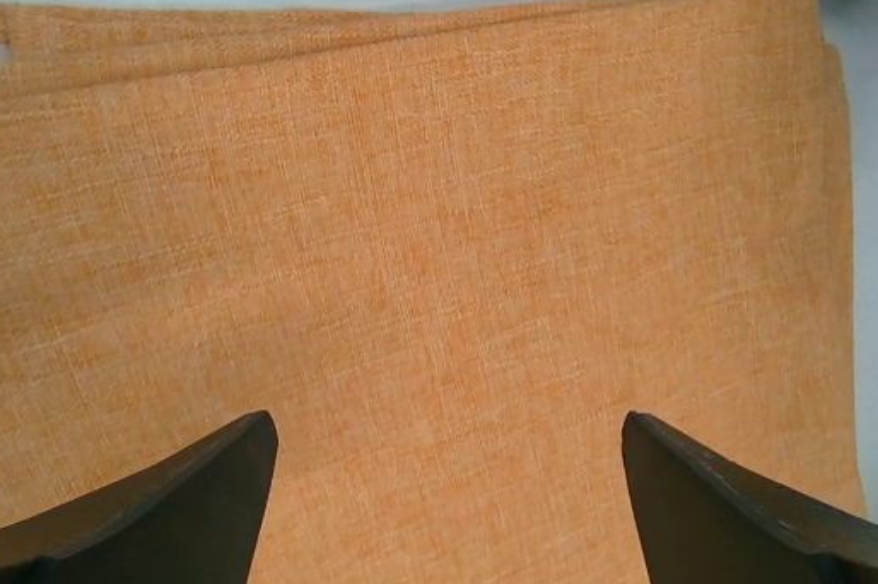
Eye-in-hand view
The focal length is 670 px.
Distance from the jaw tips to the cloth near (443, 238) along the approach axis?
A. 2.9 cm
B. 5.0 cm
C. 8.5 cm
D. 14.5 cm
D
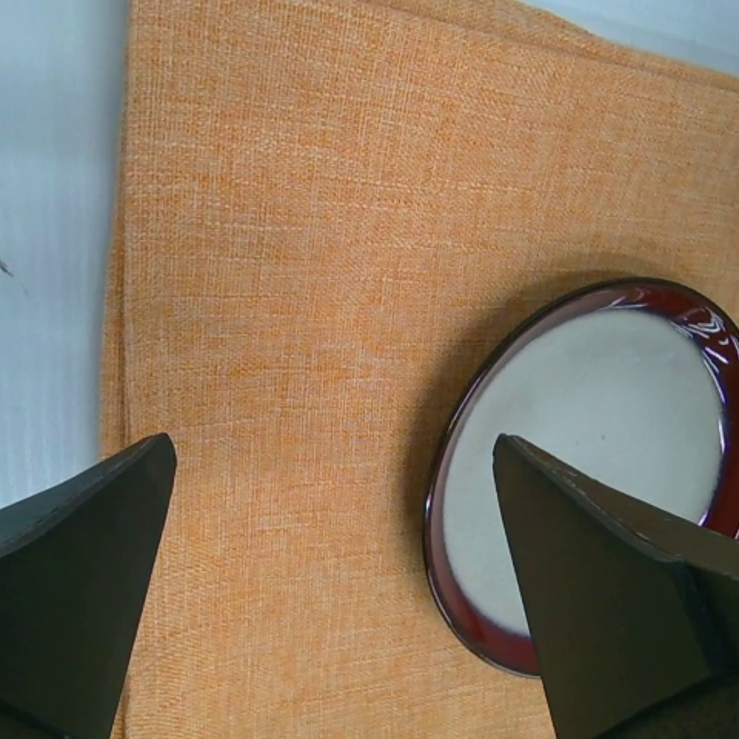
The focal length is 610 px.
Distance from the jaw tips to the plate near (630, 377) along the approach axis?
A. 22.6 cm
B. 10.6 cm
B
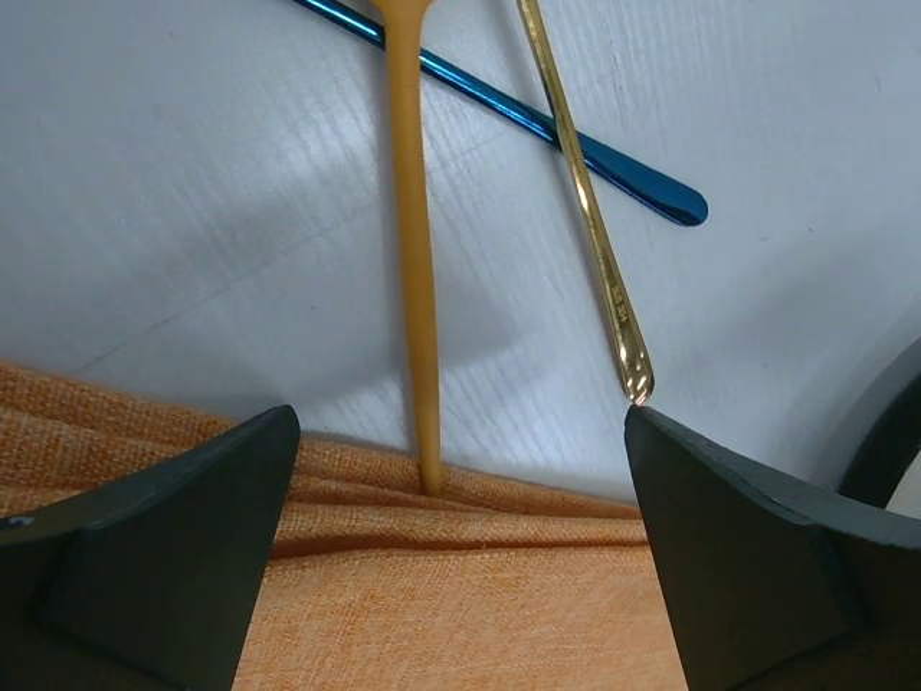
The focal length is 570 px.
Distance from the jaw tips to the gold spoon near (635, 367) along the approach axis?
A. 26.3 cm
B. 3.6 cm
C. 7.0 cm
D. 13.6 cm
B
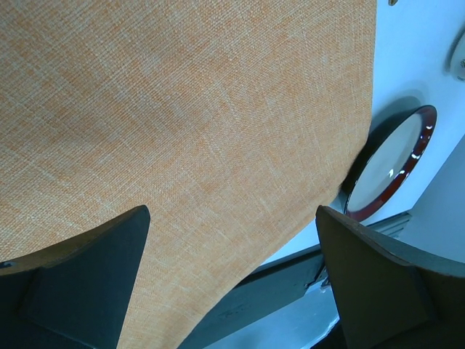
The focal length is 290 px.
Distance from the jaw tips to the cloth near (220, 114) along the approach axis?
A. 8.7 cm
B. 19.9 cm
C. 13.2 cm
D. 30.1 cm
A
